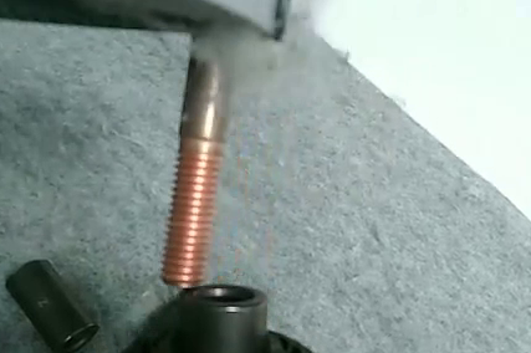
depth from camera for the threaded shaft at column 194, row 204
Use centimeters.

The threaded shaft at column 194, row 204 sits about 11.7 centimeters away.

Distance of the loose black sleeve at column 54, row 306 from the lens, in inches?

Maybe 7.9 inches.

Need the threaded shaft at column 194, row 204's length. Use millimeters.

About 46 millimeters.

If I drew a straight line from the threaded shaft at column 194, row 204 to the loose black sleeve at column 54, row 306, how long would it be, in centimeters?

Roughly 10.7 centimeters.

